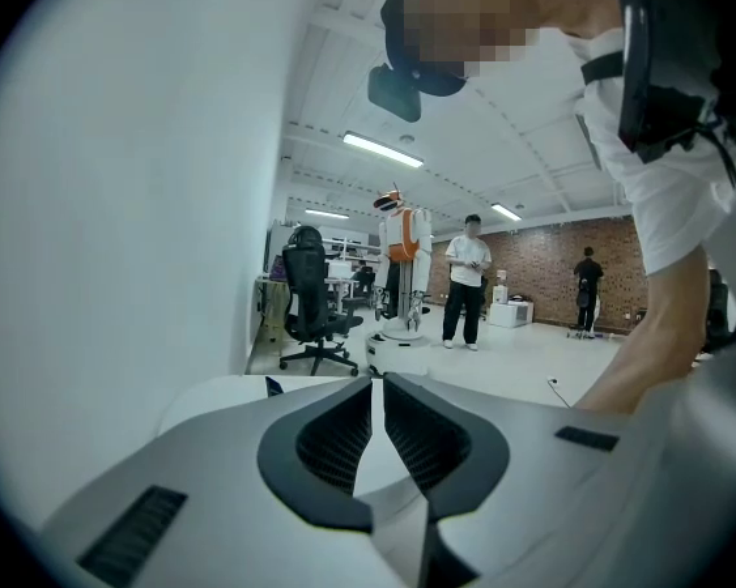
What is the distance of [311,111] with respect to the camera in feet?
6.137

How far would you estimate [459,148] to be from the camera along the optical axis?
7.614 feet

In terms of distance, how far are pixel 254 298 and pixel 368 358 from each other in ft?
3.953

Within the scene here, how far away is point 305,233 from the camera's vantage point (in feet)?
4.250

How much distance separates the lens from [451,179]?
3.268 m

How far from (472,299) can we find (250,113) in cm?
253.4

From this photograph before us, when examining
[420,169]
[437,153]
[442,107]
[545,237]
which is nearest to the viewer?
[442,107]

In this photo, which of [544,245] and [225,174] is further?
[544,245]

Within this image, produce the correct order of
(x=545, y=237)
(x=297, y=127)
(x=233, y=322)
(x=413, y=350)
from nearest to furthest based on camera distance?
(x=233, y=322)
(x=413, y=350)
(x=297, y=127)
(x=545, y=237)

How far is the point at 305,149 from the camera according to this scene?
105.85 inches

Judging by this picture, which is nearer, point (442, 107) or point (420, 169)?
point (442, 107)

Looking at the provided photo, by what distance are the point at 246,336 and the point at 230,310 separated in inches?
22.45

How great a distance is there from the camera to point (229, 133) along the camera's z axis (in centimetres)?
45.8

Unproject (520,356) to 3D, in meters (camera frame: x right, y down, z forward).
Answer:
(1.787, 0.763, 1.933)

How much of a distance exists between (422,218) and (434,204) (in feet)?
12.688

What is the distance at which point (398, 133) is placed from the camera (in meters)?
2.238

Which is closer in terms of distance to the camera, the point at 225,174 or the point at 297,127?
the point at 225,174

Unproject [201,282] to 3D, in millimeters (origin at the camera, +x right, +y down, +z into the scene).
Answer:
(-496, -26, 497)

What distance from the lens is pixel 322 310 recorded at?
1325 mm

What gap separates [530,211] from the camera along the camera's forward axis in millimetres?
3786

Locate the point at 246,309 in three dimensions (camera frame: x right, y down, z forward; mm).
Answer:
(-901, 121, 1352)

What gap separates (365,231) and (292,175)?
2074mm

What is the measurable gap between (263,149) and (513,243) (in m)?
5.434
